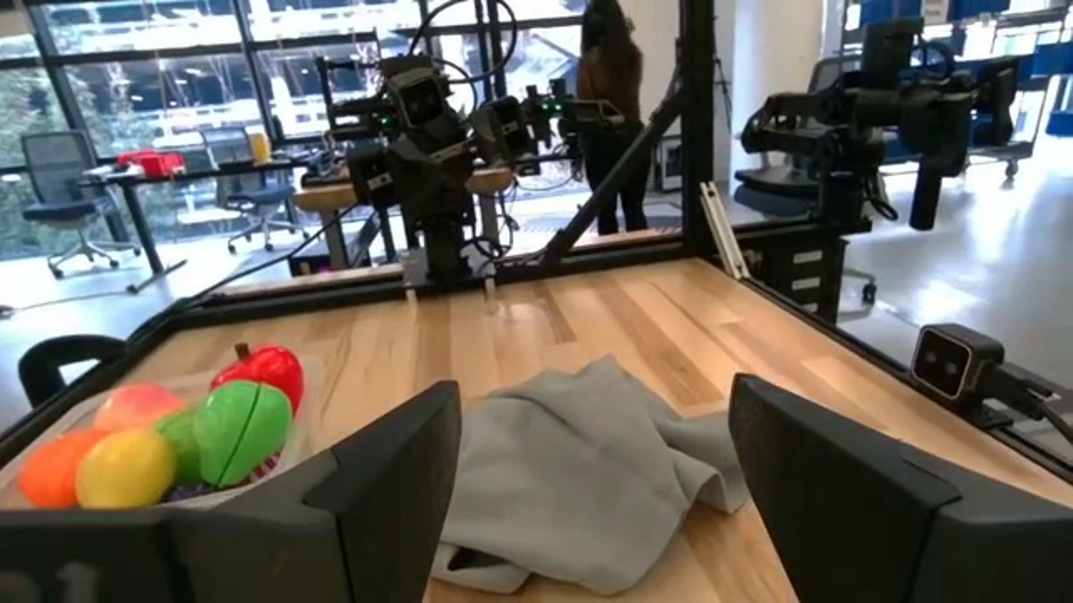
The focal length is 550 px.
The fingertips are 18.8 cm off the tabletop.
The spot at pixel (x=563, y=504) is 3.2 cm above the tabletop.
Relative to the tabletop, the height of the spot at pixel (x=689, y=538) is 0.0 cm.
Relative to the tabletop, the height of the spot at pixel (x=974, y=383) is 3.0 cm.
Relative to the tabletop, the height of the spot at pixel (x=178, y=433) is 7.1 cm.
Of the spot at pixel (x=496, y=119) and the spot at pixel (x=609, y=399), the spot at pixel (x=609, y=399) is lower.
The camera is 24.9 cm above the tabletop.
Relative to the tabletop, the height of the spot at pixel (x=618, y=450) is 5.3 cm.
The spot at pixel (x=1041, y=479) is 0.0 cm above the tabletop.
